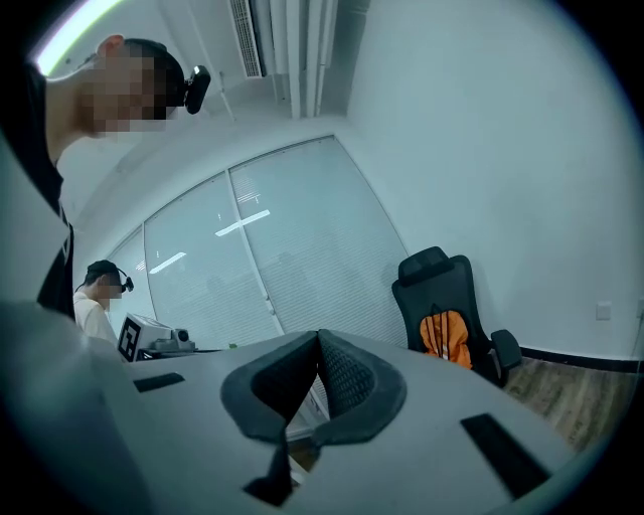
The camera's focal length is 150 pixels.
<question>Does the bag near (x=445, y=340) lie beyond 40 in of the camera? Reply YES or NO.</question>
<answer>NO.</answer>
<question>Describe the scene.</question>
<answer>A wide-angle view shows dark, textured gripper jaws in front of an office-like room. Two people wearing dark caps with devices on the front are on the left, one close and one farther away near a boxy device with a black-and-white marker. On the right, a black office chair with an orange item on it stands by a pale wall.</answer>
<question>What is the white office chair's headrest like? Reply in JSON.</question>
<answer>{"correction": "The office chair is black, not white.", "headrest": "black and wide"}</answer>
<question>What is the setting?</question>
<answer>It is an indoor office-like room with pale walls, a large window or glass partition with blinds, and a wood-look floor.</answer>
